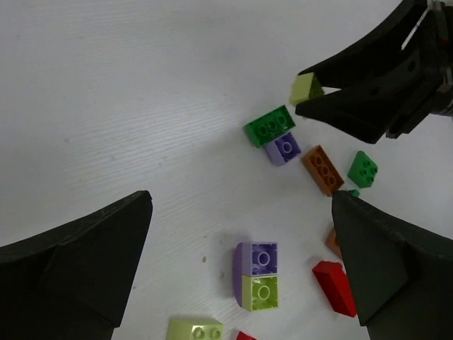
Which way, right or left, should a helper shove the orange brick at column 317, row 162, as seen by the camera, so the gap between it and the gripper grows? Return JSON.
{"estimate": "right"}

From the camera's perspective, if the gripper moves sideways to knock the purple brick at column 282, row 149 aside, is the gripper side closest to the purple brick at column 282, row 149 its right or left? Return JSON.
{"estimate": "right"}

